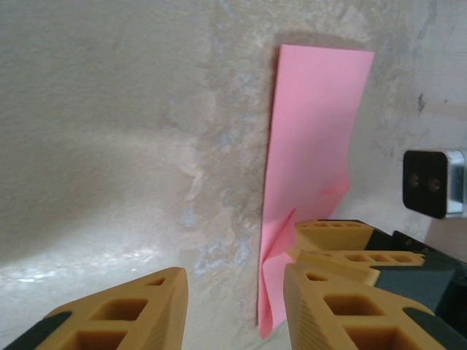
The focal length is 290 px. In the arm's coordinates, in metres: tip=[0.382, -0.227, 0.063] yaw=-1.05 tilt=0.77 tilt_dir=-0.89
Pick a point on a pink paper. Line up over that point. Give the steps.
Pink paper: pixel (319, 84)
Going straight down, the gripper lands at: (161, 225)
Offset right in the image ≈ 0.105 m
Offset up in the image ≈ 0.057 m
Image right, in the arm's axes = (cos(yaw), sin(yaw)) = (cos(-1.05), sin(-1.05)) = (0.498, -0.867)
Image up, in the arm's axes = (-sin(yaw), cos(yaw)) = (0.867, 0.498)
Move = offset right · image right + offset up · image up = 0.105 · (0.498, -0.867) + 0.057 · (0.867, 0.498) = (0.102, -0.063) m
Target = tip + move = (0.382, -0.227) + (0.102, -0.063) = (0.484, -0.290) m
Distance to move = √(0.102² + (-0.063)²) = 0.120 m
Already lined up (within 0.02 m)? 0.120 ≥ 0.02, so no
